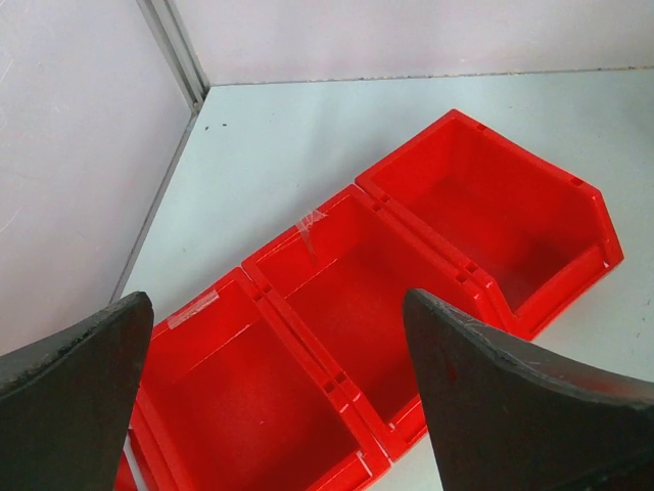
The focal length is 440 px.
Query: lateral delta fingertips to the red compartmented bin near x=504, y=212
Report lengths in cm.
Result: right by 20.9 cm
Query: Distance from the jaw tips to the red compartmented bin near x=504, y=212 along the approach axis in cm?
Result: 20.2 cm
